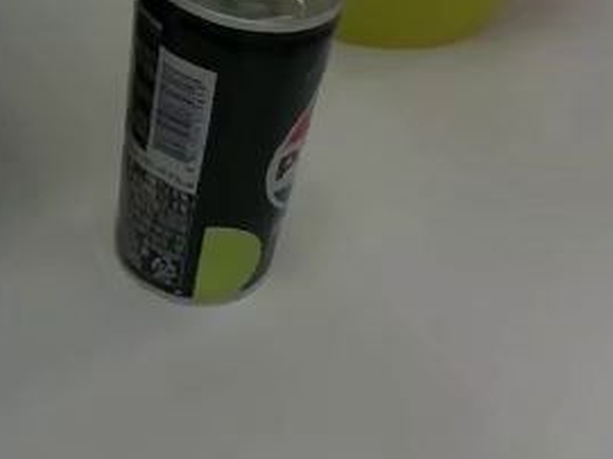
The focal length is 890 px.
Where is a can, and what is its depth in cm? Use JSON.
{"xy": [231, 50], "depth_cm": 21.1}
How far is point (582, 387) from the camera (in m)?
0.296
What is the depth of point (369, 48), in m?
0.402
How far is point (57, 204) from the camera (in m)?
0.295
